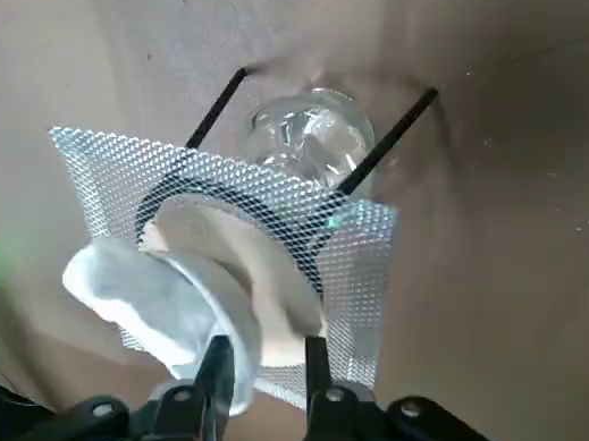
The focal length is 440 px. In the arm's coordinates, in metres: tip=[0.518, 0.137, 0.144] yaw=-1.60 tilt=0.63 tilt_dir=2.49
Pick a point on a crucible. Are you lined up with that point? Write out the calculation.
Crucible: pixel (146, 293)
Going straight down, the gripper lands at: (281, 336)
Gap right in the image ~ -0.041 m
Gap up in the image ~ 0.025 m
Image right, in the arm's axes = (cos(yaw), sin(yaw)) = (cos(-1.60), sin(-1.60)) = (-0.029, -1.000)
Image up, in the arm's axes = (-sin(yaw), cos(yaw)) = (1.000, -0.029)
Move = gap right * image right + gap up * image up = -0.041 * (-0.029, -1.000) + 0.025 * (1.000, -0.029) = (0.026, 0.040) m
Target = tip + move = (0.518, 0.137) + (0.026, 0.040) = (0.544, 0.177) m
Distance to move = sqrt(0.026**2 + 0.040**2) = 0.048 m
Lined up (within 0.02 m)? 0.048 >= 0.02, so no
